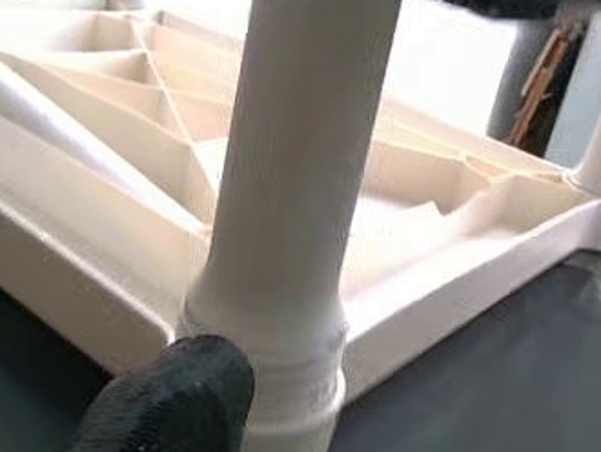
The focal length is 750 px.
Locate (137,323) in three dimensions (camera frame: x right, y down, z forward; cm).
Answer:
(-5.1, 3.1, 24.4)

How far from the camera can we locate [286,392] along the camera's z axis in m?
0.210

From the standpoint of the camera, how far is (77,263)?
0.254 metres

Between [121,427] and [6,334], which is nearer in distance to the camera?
[121,427]

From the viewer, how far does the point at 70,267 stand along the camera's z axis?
0.840 feet

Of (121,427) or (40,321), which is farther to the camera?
(40,321)

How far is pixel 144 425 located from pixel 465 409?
0.244m

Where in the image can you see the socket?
[268, 412]

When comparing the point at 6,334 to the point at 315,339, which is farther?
the point at 6,334

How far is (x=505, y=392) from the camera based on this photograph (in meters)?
0.316

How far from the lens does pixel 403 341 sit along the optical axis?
0.299 metres

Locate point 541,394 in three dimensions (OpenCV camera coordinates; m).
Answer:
(0.108, 0.075, 0.320)

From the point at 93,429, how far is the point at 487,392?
264 millimetres

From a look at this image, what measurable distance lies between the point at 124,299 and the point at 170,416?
0.171 m

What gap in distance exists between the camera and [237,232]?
0.641 ft

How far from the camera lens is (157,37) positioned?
0.533m

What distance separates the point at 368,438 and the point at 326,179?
12.3cm

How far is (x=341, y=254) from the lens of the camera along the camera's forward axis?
0.674 feet
